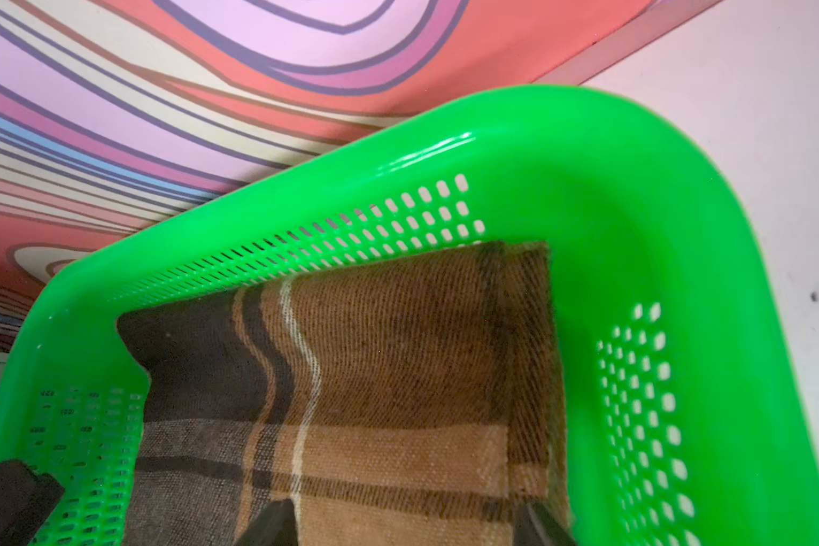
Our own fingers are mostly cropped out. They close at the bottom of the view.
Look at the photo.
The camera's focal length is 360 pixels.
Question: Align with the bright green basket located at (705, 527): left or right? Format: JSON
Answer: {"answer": "right"}

